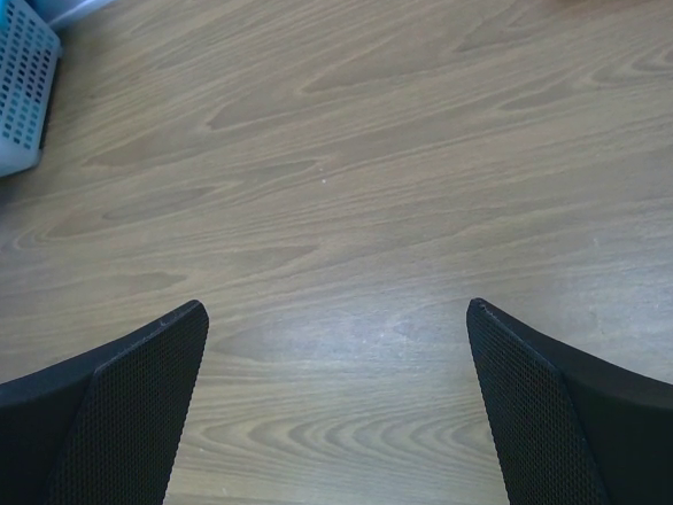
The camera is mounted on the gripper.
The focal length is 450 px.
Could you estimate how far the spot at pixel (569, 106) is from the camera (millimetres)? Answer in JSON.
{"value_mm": 282}
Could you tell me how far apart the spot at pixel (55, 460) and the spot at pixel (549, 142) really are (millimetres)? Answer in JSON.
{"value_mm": 295}
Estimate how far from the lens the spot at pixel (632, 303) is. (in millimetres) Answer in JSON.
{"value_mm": 241}
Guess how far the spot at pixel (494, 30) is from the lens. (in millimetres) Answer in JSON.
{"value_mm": 320}
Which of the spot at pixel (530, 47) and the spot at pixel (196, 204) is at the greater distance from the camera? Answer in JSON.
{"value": "spot at pixel (196, 204)"}
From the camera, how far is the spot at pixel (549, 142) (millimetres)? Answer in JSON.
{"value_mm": 283}
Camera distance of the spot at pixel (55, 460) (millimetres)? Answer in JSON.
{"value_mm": 76}
